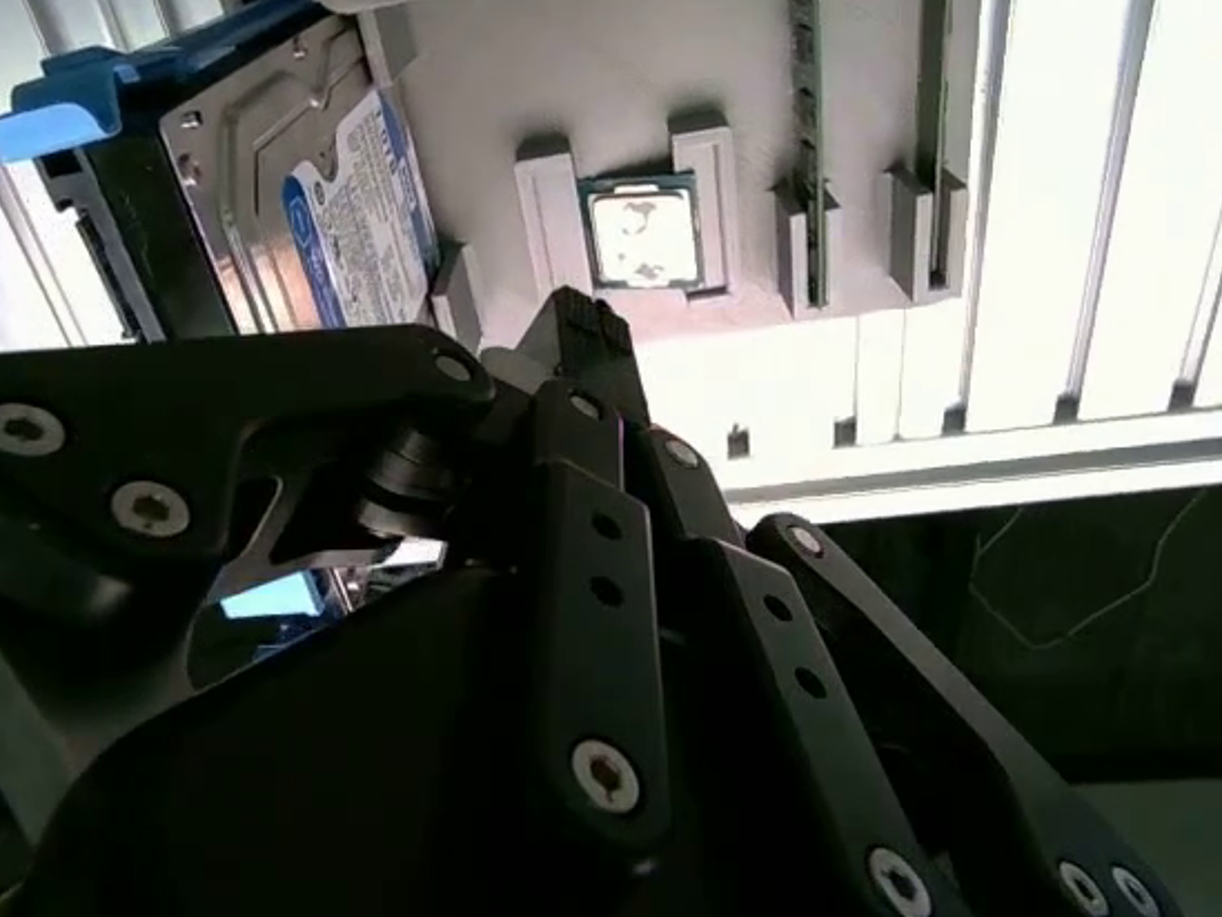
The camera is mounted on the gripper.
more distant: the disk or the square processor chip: square processor chip
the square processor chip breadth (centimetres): 3.5
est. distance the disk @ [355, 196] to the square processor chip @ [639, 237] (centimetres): 10.5
